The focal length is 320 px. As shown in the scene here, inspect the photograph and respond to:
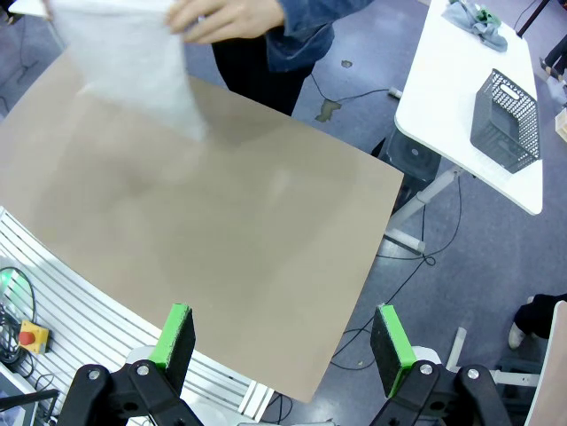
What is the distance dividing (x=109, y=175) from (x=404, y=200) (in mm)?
1308

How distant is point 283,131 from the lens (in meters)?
0.79

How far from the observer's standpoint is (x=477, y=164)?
0.84 m

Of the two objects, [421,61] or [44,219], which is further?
[421,61]

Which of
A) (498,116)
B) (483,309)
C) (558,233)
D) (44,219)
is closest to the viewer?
(44,219)

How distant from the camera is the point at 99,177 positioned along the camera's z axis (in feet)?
2.29

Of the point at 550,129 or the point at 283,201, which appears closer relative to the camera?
the point at 283,201

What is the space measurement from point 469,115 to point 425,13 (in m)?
2.44

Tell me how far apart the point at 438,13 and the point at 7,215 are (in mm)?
1851

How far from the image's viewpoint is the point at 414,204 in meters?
1.25

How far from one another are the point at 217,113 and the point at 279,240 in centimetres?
37.0

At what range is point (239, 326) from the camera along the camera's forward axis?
628 mm

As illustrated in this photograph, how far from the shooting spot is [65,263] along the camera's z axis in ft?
2.04

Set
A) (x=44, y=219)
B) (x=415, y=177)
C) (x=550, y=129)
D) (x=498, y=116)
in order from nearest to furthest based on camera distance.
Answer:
1. (x=44, y=219)
2. (x=498, y=116)
3. (x=415, y=177)
4. (x=550, y=129)

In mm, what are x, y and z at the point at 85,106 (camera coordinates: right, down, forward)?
(-576, -327, 761)

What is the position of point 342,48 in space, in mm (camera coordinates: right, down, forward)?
(428, -1272, 2122)

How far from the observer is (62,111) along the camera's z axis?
2.463 ft

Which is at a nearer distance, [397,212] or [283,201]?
[283,201]

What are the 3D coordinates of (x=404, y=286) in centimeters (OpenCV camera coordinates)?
(63.9, 35.2, 160.9)

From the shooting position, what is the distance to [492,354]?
151.1 centimetres

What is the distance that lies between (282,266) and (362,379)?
110.9 centimetres

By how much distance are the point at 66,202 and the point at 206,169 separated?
37.2 cm

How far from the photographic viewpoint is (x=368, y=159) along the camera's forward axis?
789 mm
